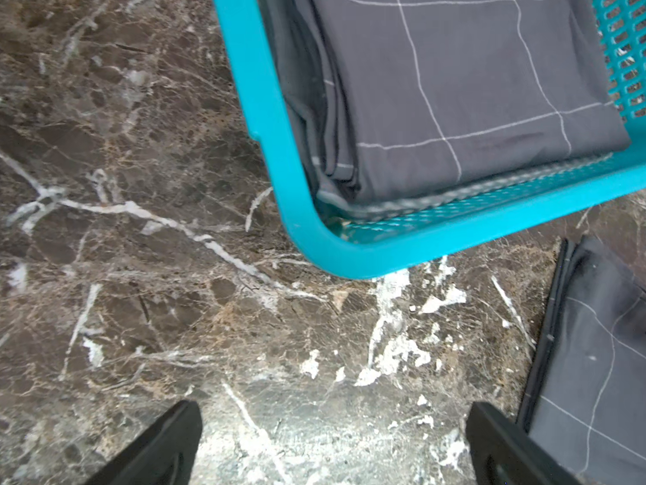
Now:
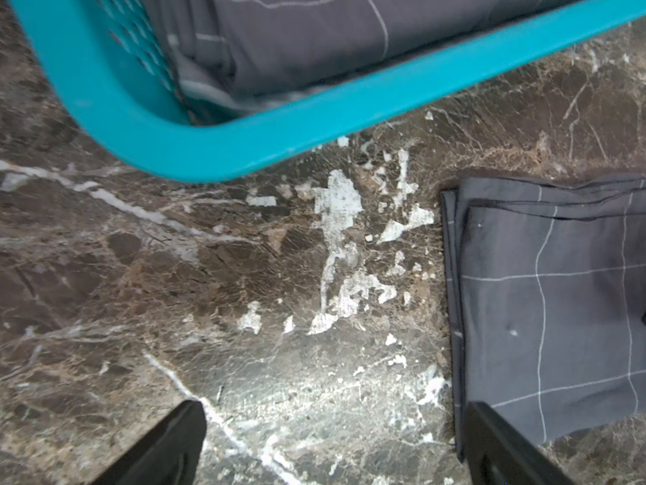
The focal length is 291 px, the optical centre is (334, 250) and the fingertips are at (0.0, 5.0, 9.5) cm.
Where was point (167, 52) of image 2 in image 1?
[311, 169]
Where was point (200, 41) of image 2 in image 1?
[338, 167]
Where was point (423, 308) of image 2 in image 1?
[451, 376]
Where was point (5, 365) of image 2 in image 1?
[115, 376]
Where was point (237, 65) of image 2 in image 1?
[361, 186]
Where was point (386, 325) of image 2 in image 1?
[419, 386]
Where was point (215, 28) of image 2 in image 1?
[351, 161]
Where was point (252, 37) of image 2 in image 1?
[375, 170]
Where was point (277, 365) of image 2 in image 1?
[326, 409]
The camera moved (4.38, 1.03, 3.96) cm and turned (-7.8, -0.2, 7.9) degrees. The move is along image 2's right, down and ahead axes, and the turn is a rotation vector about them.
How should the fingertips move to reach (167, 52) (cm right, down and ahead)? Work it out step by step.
Match in image 1: (311, 169)
Lens distortion: small
With the camera's turn undone = (311, 169) rotated by (7.8, 0.2, -7.9) degrees = (297, 129)
Disparity in x = 297 − 167 = 130 px
Pixels from centre = 297 − 334 = -37 px
Depth = (focal length × move right − pixels from centre × move ahead) / disparity = (291 × 4.38 − (-37) × 3.96) / 130 = (1274.58 − (-146.52)) / 130 = 1421.1 / 130 = 10.9 cm
Right of the camera ≈ -6.3 cm
Down from the camera ≈ -7.0 cm
From the fingertips = (right, down, depth) − fingertips = (-6.3, -7.0, 10.9) − (0.0, 5.0, 9.5) = (-6.3, -12.0, 1.4) cm
Would the fingertips close on that exact spot? no
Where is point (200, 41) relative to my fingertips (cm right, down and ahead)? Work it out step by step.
Match in image 1: (338, 167)
Lens distortion: small
With the camera's turn undone = (338, 167) rotated by (7.8, 0.2, -7.9) degrees = (324, 122)
Disparity in x = 324 − 200 = 124 px
Pixels from centre = 324 − 334 = -10 px
Depth = (focal length × move right − pixels from centre × move ahead) / disparity = (291 × 4.38 − (-10) × 3.96) / 124 = (1274.58 − (-39.6)) / 124 = 1314.18 / 124 = 10.6 cm
Right of the camera ≈ -4.9 cm
Down from the camera ≈ -7.1 cm
From the fingertips = (right, down, depth) − fingertips = (-4.9, -7.1, 10.6) − (0.0, 5.0, 9.5) = (-4.9, -12.1, 1.1) cm
Would the fingertips close on that exact spot? no
